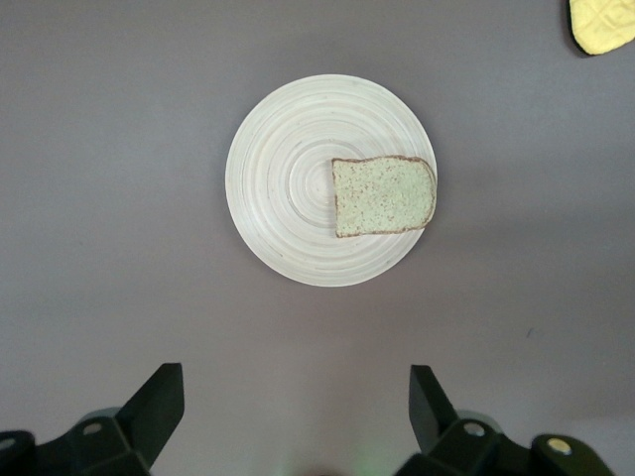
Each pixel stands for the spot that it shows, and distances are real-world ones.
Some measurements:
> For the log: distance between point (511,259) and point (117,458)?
0.622 m.
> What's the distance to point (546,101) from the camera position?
0.550 m.
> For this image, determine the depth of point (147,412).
0.119 m.
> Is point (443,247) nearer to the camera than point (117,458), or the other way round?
Point (117,458).
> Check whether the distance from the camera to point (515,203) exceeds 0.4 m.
Yep.
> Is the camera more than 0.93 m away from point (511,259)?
Nope.
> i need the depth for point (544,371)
0.640 m.
